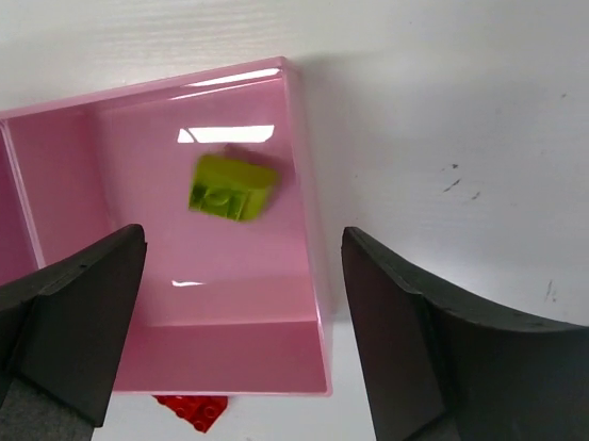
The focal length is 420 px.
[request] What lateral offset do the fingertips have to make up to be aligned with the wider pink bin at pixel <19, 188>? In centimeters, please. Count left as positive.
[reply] 12.1
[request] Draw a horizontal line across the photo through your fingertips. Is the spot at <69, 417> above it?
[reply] No.
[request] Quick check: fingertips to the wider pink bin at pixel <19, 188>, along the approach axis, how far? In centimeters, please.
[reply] 5.7
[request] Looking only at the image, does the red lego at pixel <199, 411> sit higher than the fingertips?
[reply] No.
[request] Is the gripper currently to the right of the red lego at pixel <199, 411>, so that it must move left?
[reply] Yes.
